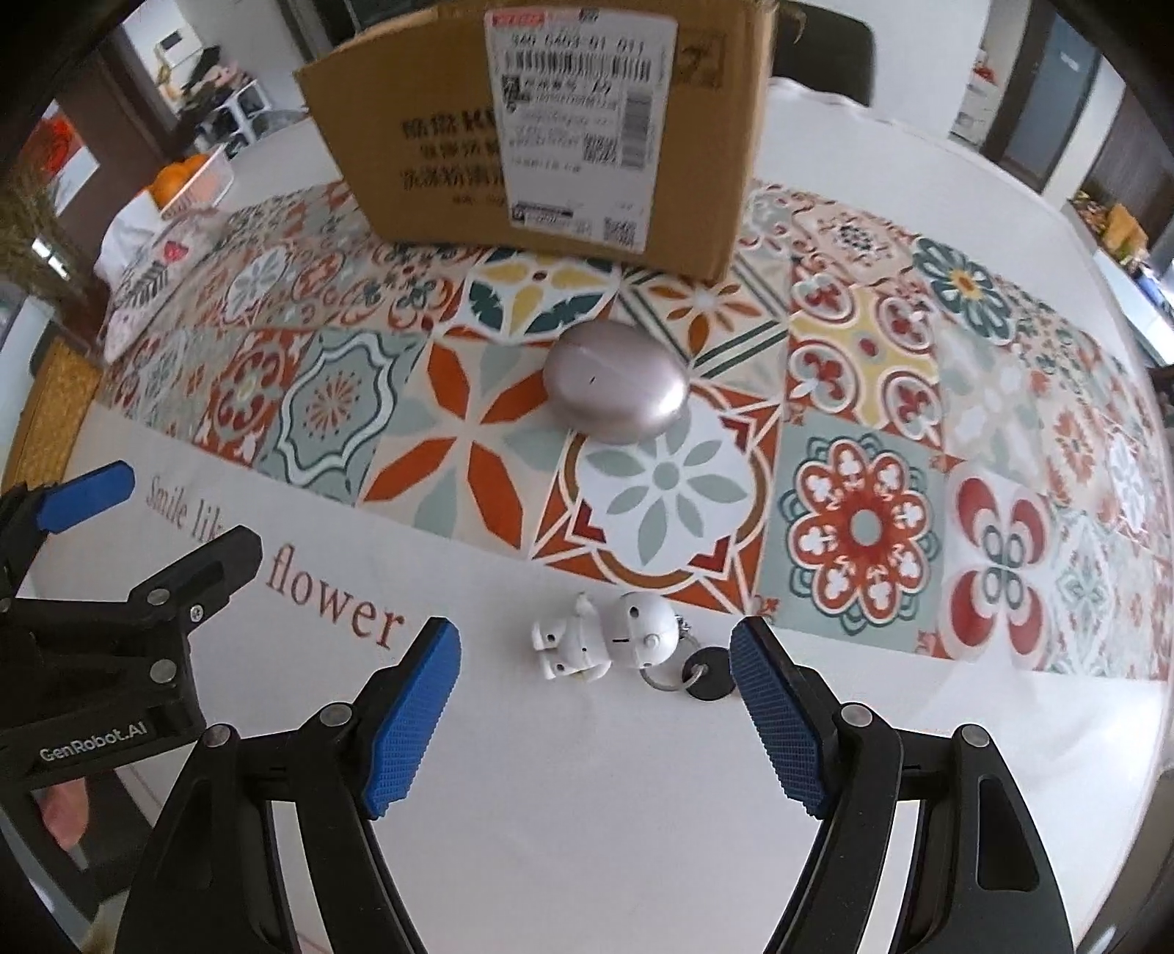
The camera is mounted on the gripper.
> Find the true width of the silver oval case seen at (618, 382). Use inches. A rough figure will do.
2 inches.
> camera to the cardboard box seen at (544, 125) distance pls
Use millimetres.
143 millimetres.
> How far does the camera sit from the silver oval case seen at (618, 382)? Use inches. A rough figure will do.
7 inches.
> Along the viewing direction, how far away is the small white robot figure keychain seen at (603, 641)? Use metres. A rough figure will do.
0.15 metres.
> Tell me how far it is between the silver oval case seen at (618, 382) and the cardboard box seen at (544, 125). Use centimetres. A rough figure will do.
12 centimetres.
